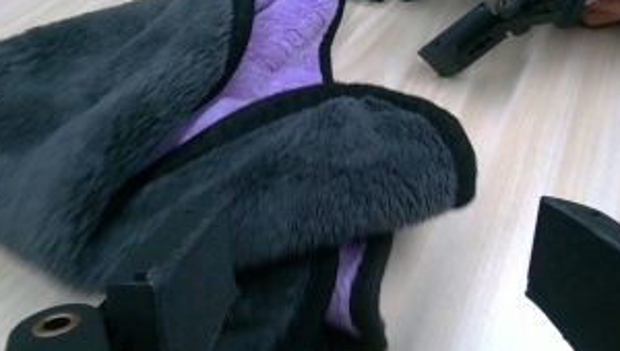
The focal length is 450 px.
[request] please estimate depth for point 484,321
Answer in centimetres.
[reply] 15.8 cm.
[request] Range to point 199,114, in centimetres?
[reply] 18.4 cm.
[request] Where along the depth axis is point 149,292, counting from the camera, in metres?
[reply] 0.064 m.
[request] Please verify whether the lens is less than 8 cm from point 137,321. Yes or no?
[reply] Yes.
